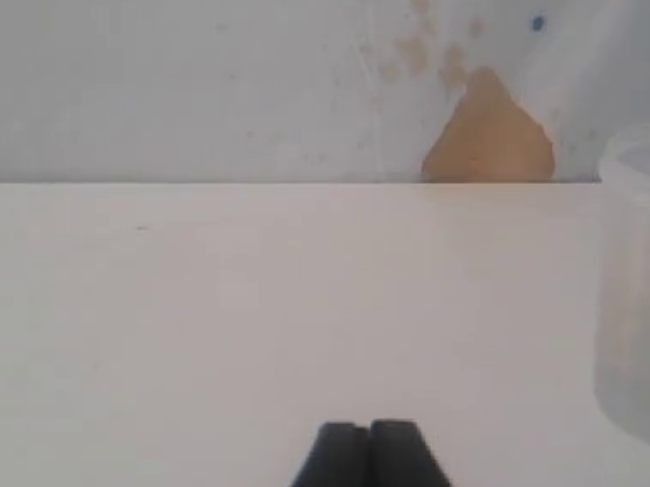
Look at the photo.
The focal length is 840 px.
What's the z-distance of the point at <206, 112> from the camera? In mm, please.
705 millimeters
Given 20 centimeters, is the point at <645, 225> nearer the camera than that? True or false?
false
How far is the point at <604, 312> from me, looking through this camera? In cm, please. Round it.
41 centimeters
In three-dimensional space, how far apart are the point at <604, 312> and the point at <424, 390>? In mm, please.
105 millimeters
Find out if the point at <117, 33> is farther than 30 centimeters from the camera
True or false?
true
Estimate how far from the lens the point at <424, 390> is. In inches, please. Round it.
18 inches
